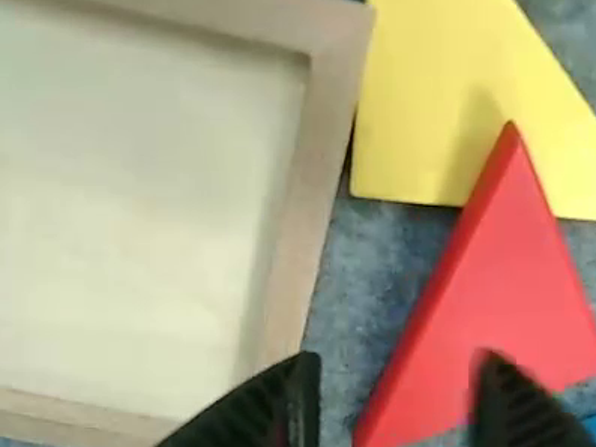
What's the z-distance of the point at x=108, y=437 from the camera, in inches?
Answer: 6.9in
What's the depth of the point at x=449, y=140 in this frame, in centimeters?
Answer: 13.5cm
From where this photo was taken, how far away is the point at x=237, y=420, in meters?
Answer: 0.103m
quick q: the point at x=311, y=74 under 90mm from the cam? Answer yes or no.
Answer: No
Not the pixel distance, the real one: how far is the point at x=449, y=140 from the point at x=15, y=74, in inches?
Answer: 3.5in
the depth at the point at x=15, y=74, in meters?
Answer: 0.145m
